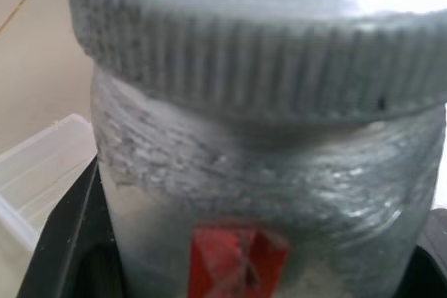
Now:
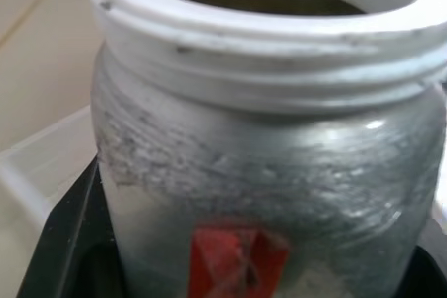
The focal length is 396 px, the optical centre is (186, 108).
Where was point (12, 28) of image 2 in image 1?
out of view
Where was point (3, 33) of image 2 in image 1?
out of view
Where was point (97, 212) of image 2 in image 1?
on the gripper
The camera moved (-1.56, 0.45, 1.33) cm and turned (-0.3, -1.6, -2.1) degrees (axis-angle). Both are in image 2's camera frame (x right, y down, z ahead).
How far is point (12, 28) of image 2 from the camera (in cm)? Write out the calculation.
Same point in image 1: out of view, so can't triangulate
Depth by eye ≈ 46.5 cm
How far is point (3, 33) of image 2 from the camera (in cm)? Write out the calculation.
Same point in image 1: out of view, so can't triangulate
Depth by eye ≈ 45.4 cm
